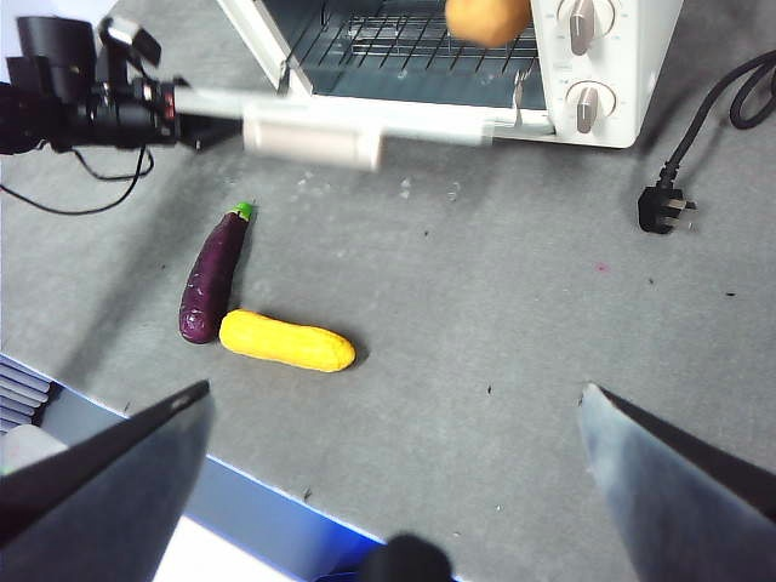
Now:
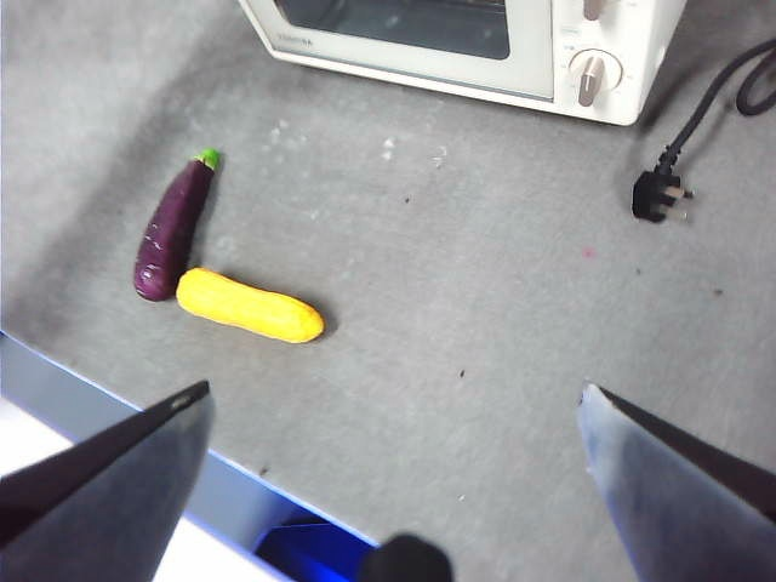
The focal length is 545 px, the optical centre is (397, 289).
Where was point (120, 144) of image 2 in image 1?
[162, 206]
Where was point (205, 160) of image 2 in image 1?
[239, 213]
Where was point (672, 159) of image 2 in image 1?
[672, 174]
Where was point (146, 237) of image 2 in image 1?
[188, 285]
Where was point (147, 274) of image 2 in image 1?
[191, 319]
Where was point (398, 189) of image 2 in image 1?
[417, 224]
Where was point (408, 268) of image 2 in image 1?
[431, 295]
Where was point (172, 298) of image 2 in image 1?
[215, 340]
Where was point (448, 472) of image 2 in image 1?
[482, 484]
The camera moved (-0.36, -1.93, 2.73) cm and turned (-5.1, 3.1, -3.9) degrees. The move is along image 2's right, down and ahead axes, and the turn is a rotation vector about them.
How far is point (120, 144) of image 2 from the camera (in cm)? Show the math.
Same point in image 1: (162, 206)
Lens distortion: small
Without the rotation = (162, 206) rotated by (5.1, -3.1, 3.9) degrees = (129, 135)
Parallax in x = 129 - 120 = 9 px, too small to triangulate
Estimated depth ≈ 60.7 cm
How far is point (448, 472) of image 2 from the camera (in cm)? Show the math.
Same point in image 1: (482, 484)
Lens distortion: small
Without the rotation = (482, 484) rotated by (5.1, -3.1, 3.9) degrees = (439, 434)
Parallax in y = 434 - 472 = -38 px
Pixels from centre = 434 - 289 = 145 px
Depth = (focal length * move down - pixels from centre * move ahead) / parallax = (545 * (-1.93) - 145 * 2.73) / (-38) = (-1051.85 - 395.85) / (-38) = -1447.7 / (-38) = 38.1 cm
